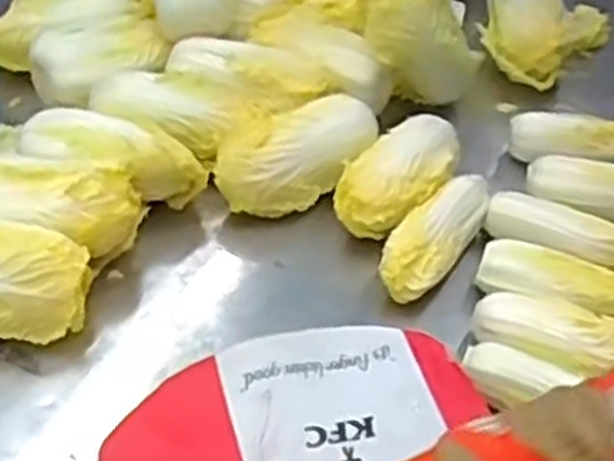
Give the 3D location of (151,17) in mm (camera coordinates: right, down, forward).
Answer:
(-143, -195, 826)

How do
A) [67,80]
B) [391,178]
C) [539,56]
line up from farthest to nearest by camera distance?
[539,56], [67,80], [391,178]

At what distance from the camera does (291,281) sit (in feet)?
2.233

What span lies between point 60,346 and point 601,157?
47.3 centimetres

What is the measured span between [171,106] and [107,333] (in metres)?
0.200

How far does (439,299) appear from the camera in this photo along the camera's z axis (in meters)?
0.682

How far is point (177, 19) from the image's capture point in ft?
2.631

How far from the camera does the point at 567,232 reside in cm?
68.7

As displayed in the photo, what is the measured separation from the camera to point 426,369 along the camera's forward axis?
2.002ft

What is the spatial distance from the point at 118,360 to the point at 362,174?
0.237 meters

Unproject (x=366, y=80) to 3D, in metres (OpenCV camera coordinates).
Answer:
(0.050, -0.128, 0.786)

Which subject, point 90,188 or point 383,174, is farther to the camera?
point 383,174

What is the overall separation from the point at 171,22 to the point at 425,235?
31.4 cm

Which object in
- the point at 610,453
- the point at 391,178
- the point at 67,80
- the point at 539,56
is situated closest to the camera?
the point at 610,453

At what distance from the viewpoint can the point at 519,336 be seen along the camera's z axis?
1.997ft

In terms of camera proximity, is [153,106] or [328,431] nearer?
[328,431]

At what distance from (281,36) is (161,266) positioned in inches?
9.51

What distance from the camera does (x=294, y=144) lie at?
2.329 ft

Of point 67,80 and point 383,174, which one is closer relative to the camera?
point 383,174

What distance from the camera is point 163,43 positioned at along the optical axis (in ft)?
2.654

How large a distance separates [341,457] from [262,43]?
1.298 feet

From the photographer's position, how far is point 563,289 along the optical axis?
2.097 feet

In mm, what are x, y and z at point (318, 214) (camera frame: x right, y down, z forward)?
(9, -13, 724)
